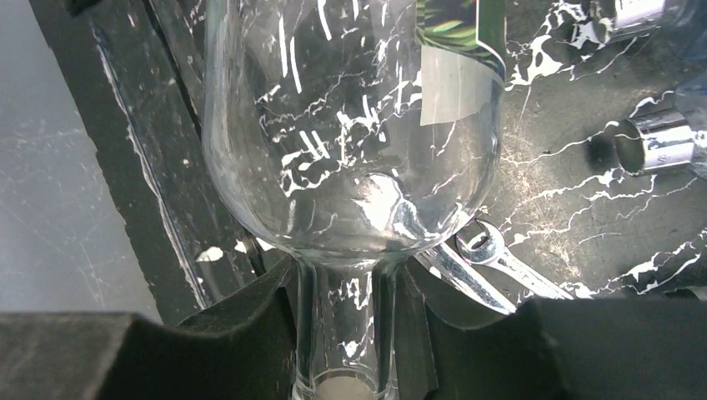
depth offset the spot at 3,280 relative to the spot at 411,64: 331 mm
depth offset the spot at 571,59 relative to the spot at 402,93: 154 mm
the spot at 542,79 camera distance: 251 mm
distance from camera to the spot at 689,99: 221 mm
